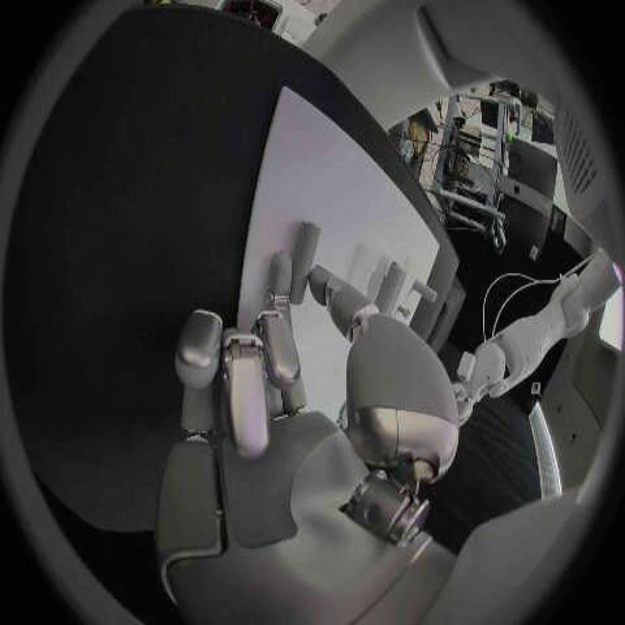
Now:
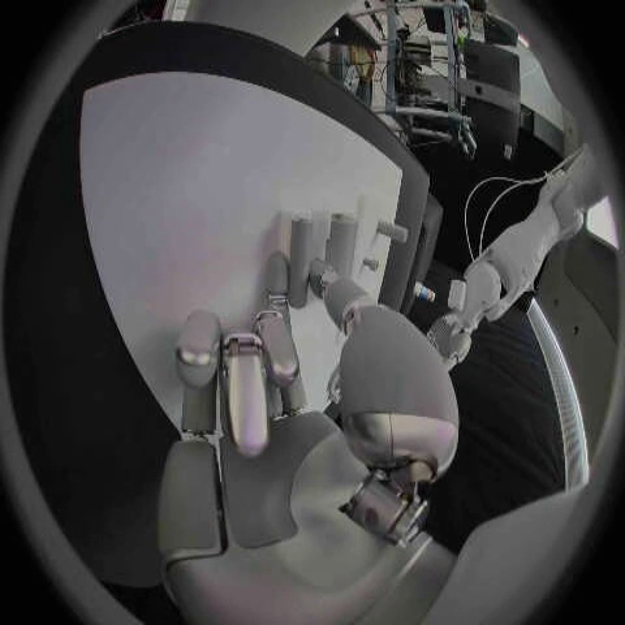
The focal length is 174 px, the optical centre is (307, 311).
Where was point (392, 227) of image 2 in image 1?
[425, 287]
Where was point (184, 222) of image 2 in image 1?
[319, 214]
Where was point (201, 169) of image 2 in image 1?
[337, 189]
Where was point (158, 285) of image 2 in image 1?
[289, 242]
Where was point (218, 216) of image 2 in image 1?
[336, 224]
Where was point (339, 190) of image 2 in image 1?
[397, 244]
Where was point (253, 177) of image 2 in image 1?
[359, 211]
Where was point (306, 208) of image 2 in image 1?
[378, 248]
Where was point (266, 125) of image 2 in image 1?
[373, 183]
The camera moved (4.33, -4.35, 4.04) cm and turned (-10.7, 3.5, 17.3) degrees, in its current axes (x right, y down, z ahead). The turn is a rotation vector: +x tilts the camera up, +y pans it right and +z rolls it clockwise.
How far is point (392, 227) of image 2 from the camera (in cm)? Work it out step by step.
Same point in image 1: (425, 287)
Lens distortion: too large to triangulate
Depth ~ 20.1 cm
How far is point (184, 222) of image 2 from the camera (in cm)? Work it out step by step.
Same point in image 1: (319, 214)
Lens distortion: too large to triangulate
Depth ~ 7.1 cm
